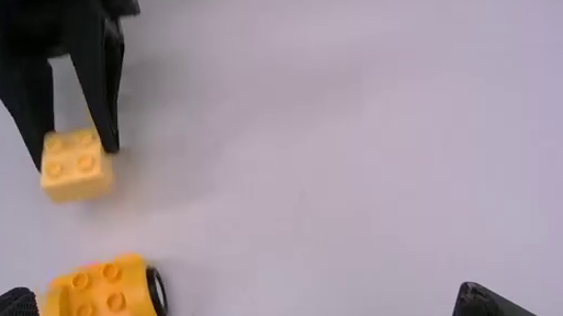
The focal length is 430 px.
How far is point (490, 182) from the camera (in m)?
0.26
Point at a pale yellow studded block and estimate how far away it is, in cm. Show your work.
Pixel: (76, 164)
Edges: (41, 168), (111, 161)
Size in pixels = √((111 - 41)² + (168 - 161)²) = 70 px
True size ≈ 3.5 cm
Distance = focal length × true size / size in pixels = 430 × 3.5 / 70 = 21.5 cm
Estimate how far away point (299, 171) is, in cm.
27.1
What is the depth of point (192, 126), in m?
0.29
